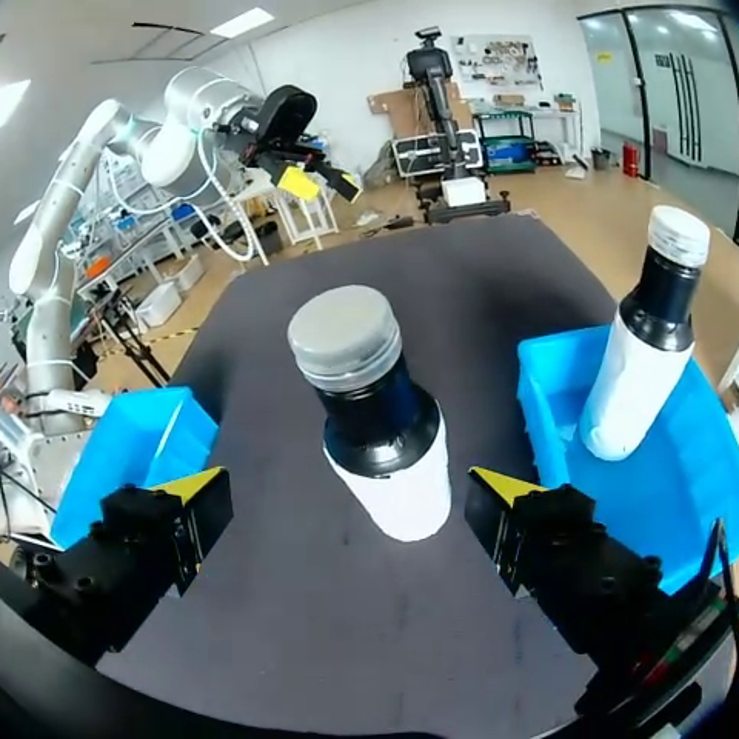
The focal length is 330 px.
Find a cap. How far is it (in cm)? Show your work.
Location: (344, 334)
Opposite edges: (296, 359), (394, 318)
Apparent size = √((394 − 296)² + (359 − 318)²) = 106 px
True size ≈ 3.7 cm
Depth = focal length × true size / apparent size = 330 × 3.7 / 106 = 11.5 cm
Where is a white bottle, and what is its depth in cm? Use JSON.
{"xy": [635, 401], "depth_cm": 16.2}
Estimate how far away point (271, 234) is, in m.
2.644
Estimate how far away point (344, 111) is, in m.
2.984
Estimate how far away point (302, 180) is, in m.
0.287
